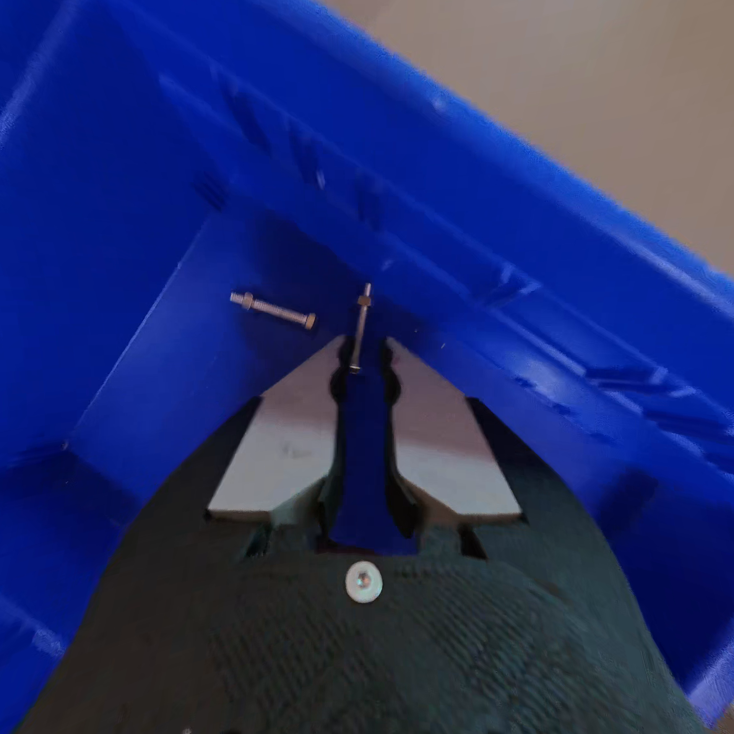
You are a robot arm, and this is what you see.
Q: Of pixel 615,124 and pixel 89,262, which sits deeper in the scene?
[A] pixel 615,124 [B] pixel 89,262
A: A
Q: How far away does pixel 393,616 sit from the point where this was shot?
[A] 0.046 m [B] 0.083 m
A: A
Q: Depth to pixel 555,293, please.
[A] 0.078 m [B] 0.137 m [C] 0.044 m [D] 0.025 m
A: A
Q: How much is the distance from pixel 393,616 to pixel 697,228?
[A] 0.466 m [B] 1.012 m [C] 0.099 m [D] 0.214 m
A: D
